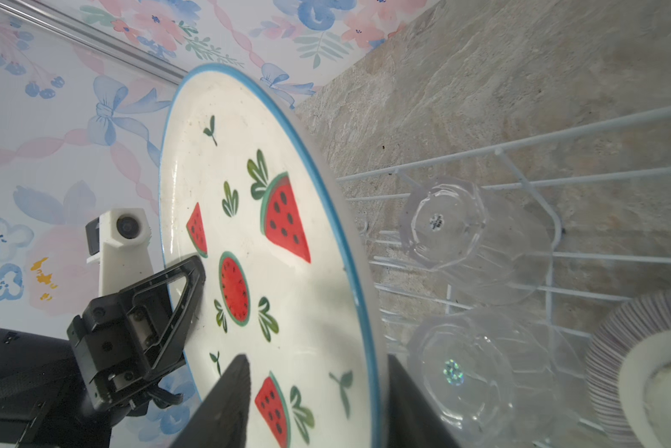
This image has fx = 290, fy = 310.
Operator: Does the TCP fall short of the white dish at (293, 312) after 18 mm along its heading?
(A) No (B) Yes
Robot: B
